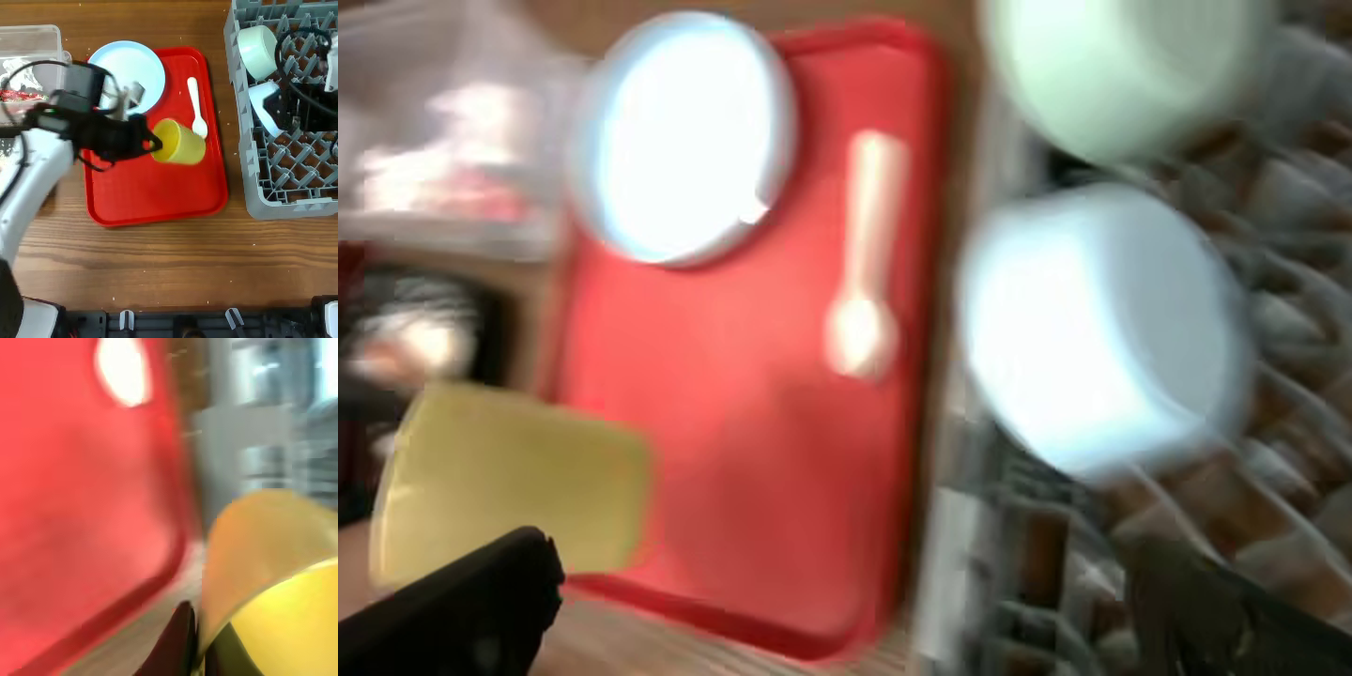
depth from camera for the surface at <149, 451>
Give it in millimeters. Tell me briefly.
Depth: 268 millimetres.
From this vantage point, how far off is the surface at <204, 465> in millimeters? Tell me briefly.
Depth: 316 millimetres.
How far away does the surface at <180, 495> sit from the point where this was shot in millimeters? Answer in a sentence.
It's 290 millimetres away.
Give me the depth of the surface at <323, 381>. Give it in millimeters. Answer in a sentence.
Its depth is about 224 millimetres.
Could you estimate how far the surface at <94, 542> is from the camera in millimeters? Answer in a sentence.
I'd estimate 250 millimetres.
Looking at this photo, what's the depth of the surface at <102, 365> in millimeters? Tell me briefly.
About 223 millimetres.
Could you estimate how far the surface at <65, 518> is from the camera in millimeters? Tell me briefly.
Roughly 232 millimetres from the viewpoint.
